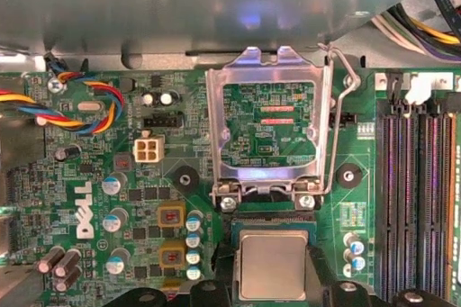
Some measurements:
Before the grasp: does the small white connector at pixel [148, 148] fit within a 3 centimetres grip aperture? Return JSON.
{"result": true}
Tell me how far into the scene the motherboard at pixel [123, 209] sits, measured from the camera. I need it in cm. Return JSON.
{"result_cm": 16.4}
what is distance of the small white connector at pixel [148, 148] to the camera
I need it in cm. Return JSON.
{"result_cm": 15.0}
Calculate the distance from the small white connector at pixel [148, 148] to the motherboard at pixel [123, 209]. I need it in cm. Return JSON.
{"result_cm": 3.6}
